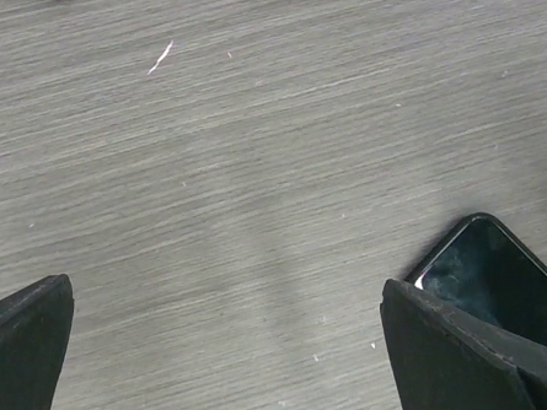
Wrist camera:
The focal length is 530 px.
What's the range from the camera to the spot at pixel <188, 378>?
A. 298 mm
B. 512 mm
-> A
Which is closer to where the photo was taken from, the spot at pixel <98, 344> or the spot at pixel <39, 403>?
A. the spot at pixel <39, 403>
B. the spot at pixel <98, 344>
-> A
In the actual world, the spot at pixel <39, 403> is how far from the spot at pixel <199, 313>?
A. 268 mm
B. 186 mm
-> B
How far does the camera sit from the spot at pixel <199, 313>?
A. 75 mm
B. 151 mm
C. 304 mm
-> C
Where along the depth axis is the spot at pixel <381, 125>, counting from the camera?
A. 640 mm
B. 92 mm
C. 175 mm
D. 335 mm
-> D
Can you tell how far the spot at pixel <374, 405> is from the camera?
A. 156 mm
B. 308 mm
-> B
